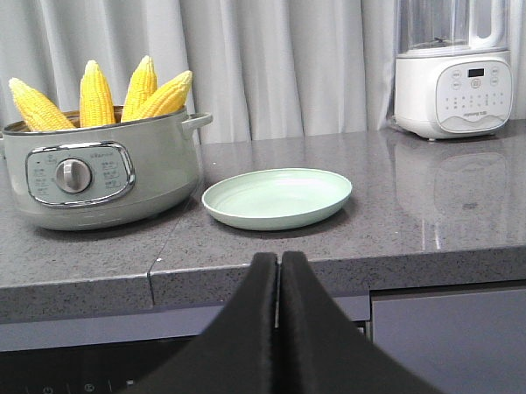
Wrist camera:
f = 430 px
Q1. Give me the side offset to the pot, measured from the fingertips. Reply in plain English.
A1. Roughly 20.9 cm to the left for the pot.

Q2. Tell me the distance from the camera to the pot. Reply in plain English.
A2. Close to 50.4 cm.

